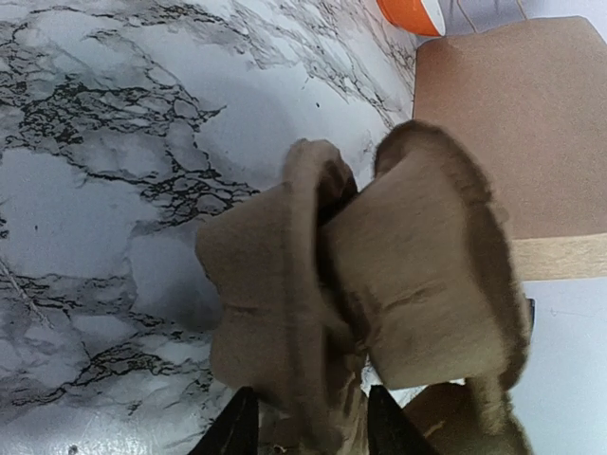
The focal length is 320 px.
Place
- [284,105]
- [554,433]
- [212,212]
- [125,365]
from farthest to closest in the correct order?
[554,433], [284,105], [212,212], [125,365]

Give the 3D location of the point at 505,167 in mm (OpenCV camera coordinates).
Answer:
(178, -60, 248)

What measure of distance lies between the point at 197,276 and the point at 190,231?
0.02m

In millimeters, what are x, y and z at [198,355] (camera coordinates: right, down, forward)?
(-48, 53, 126)

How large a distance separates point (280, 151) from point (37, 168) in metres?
0.12

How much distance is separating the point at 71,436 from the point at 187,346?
0.06m

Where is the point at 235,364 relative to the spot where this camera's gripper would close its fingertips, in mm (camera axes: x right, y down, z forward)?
(-25, -10, 5)

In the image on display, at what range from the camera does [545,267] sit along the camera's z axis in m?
0.25

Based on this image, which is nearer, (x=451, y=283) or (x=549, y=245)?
(x=451, y=283)

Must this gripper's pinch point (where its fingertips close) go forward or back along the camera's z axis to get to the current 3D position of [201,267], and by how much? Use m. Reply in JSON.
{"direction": "forward", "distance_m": 0.038}

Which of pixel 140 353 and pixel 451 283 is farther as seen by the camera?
pixel 140 353

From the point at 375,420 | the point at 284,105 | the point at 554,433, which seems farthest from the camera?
the point at 554,433

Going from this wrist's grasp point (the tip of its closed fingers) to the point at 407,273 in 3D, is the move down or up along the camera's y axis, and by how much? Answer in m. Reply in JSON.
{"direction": "up", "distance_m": 0.042}

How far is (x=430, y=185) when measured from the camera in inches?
3.15

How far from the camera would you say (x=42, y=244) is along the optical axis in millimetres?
81

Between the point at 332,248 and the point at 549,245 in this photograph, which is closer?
the point at 332,248

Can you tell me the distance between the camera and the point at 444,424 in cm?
10.8

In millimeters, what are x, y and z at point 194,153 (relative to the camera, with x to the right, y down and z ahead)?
(-50, -35, 131)

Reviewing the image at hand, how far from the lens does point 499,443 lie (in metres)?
0.09

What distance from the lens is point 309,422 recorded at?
80 millimetres

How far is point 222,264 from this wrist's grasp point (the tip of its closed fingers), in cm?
5.2

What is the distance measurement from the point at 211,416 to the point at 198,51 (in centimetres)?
17.2

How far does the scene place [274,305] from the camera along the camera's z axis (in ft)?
0.28

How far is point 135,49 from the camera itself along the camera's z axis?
0.10m

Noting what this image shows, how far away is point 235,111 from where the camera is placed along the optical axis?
14.9 cm

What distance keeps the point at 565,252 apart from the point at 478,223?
0.22 m

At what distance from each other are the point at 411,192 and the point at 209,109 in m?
0.10
